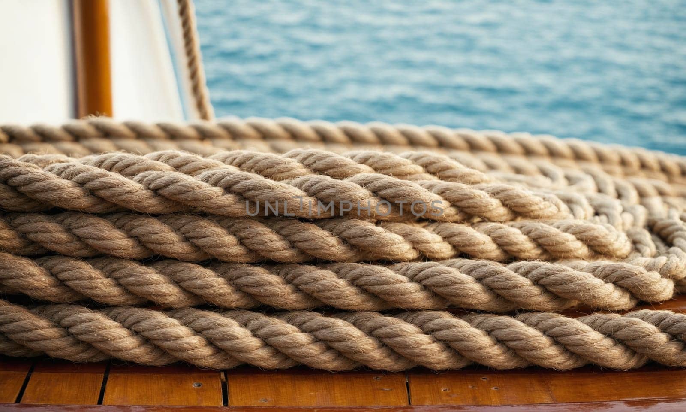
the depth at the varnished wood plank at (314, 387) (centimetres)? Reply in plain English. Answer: I'd estimate 53 cm.
